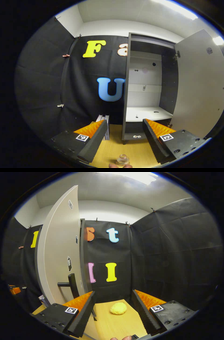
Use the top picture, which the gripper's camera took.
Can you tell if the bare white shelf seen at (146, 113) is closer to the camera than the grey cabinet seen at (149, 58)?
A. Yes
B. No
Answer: A.
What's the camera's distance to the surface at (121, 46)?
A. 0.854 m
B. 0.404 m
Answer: A.
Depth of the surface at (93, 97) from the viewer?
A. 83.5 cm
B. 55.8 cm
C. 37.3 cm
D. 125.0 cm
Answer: A.
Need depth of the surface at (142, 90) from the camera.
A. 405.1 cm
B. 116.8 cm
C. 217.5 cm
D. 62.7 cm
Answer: D.
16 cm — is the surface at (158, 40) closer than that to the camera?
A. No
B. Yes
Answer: A.
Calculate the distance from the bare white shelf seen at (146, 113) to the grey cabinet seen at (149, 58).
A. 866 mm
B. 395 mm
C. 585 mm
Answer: C.
